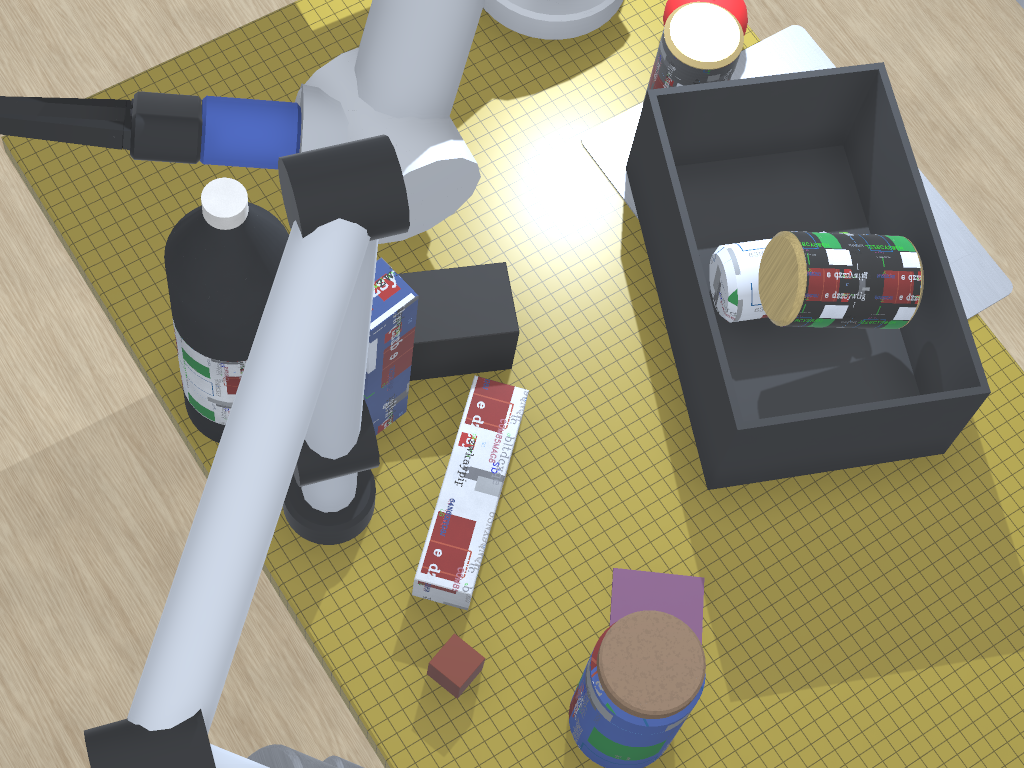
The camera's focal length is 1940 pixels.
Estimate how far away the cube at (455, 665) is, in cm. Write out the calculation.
Physical size ≈ 3.5 cm
Opposite edges: (440, 684), (471, 647)
Apparent size = sqrt((471 - 440)^2 + (684 - 647)^2) = 48 px
Distance = focal length * physical size / apparent size = 1940 * 3.5 / 48 = 141.5 cm
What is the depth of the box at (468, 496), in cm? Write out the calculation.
Physical size ≈ 18.0 cm
Opposite edges: (439, 601), (501, 383)
Apparent size = sqrt((501 - 439)^2 + (601 - 383)^2) = 227 px
Distance = focal length * physical size / apparent size = 1940 * 18.0 / 227 = 153.8 cm
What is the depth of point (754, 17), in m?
2.675
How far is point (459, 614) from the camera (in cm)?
147.9
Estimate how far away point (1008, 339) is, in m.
2.498
